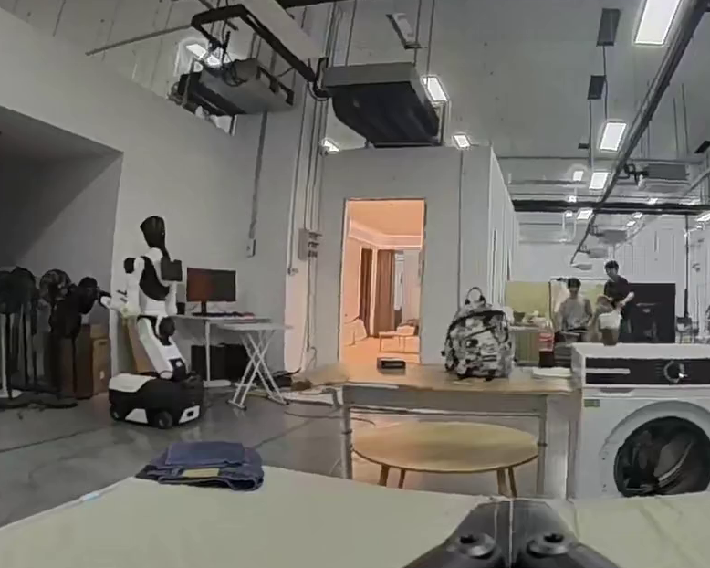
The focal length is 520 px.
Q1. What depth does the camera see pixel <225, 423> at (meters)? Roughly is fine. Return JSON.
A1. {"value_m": 4.16}

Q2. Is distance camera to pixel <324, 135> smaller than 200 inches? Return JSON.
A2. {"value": false}

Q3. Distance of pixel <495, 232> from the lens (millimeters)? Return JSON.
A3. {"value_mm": 7061}

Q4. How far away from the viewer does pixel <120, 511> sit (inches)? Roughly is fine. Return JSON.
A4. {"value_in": 36}

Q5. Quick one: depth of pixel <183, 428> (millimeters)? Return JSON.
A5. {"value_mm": 3827}

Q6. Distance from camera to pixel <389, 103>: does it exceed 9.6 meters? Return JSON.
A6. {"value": false}

